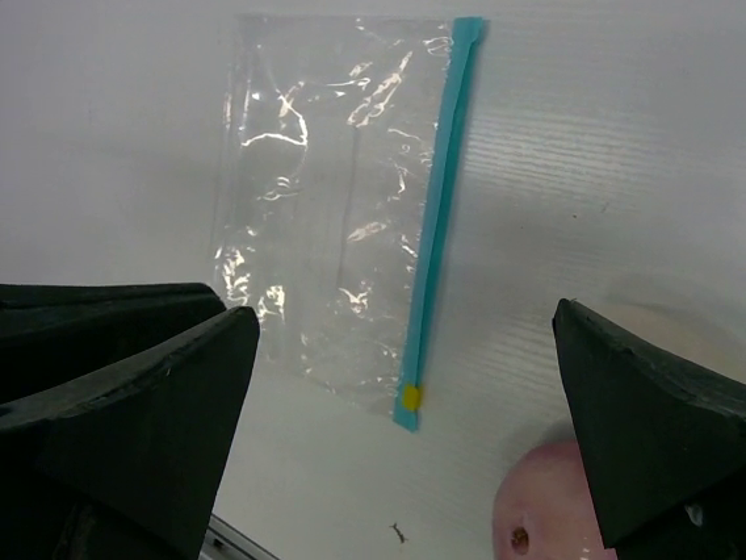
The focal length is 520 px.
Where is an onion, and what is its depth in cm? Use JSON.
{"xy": [539, 527], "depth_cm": 20.6}
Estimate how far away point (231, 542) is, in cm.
38.8
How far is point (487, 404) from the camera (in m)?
0.275
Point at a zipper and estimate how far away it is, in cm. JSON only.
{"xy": [434, 205], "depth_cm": 28.4}
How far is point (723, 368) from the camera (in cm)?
21.9
